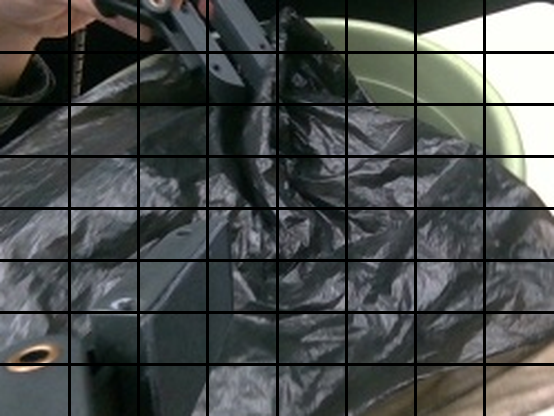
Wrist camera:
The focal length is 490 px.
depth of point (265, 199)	18.5 centimeters
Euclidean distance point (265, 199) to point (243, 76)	6.2 centimeters
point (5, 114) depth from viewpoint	31.5 centimeters
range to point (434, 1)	125.7 centimeters
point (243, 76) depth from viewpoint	21.5 centimeters
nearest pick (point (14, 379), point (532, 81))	Point (14, 379)
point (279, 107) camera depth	20.2 centimeters
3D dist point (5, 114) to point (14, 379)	29.5 centimeters
